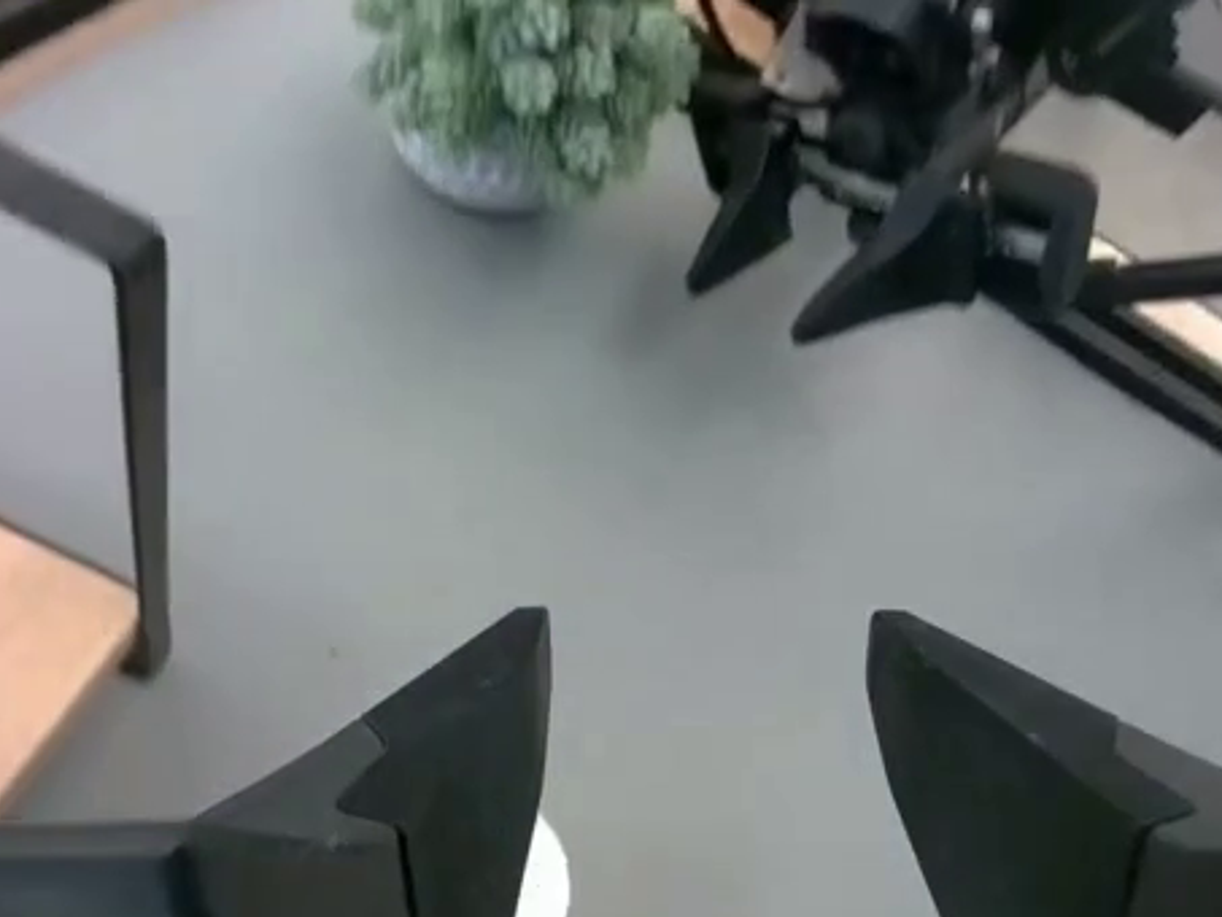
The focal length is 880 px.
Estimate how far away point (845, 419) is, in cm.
45.1
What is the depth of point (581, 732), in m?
0.311
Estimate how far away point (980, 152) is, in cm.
33.2
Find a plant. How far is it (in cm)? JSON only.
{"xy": [546, 79], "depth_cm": 32.4}
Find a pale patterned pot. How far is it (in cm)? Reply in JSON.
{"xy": [484, 179], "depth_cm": 39.2}
